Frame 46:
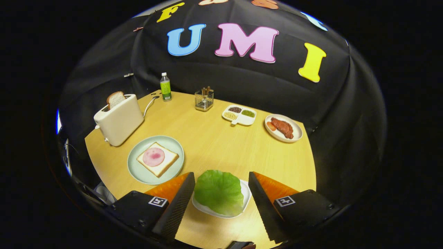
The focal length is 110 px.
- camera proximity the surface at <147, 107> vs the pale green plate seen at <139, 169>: The pale green plate seen at <139, 169>.
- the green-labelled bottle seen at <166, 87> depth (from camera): 586 millimeters.
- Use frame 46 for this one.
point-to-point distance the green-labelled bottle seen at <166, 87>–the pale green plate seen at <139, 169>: 558 millimeters.
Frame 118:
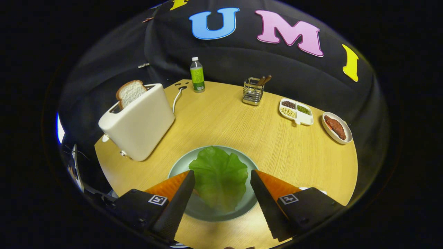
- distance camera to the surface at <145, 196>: 61 millimeters.
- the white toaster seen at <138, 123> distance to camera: 210 millimeters.
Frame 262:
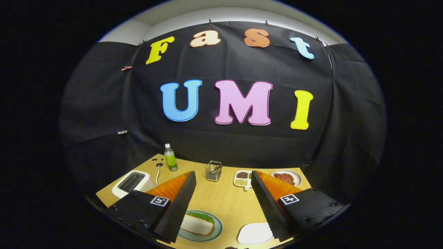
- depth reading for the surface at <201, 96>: 680 millimeters.
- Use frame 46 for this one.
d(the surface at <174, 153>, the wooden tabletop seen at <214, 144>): 148 millimeters.
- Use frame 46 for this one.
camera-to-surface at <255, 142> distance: 422 millimeters.
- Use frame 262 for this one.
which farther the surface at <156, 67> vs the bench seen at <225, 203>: The surface at <156, 67>.
